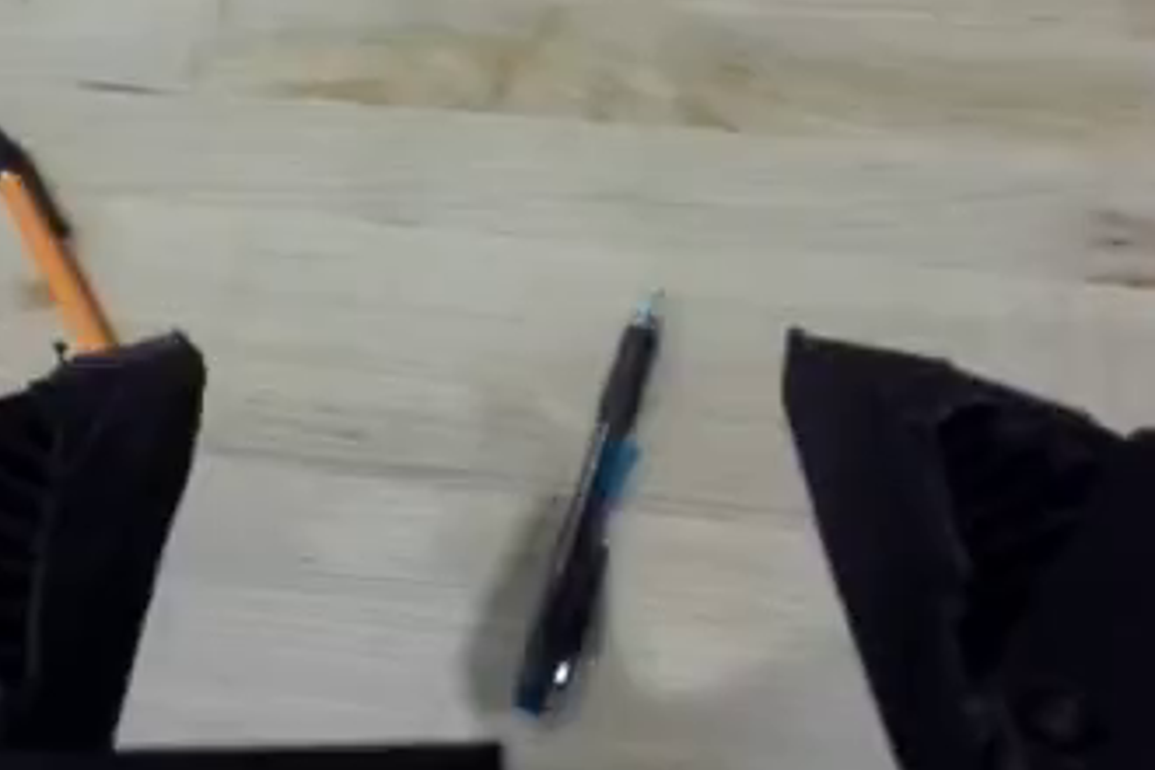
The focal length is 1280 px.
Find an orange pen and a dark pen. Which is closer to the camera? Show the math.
Orange pen: pixel (36, 218), depth ~ 46.8 cm
Dark pen: pixel (558, 649), depth ~ 39.9 cm
Compare the depths: 39.9 < 46.8
Closer to the camera: dark pen
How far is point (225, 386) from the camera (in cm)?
44.8
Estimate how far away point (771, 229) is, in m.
0.438
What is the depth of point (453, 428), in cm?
43.2
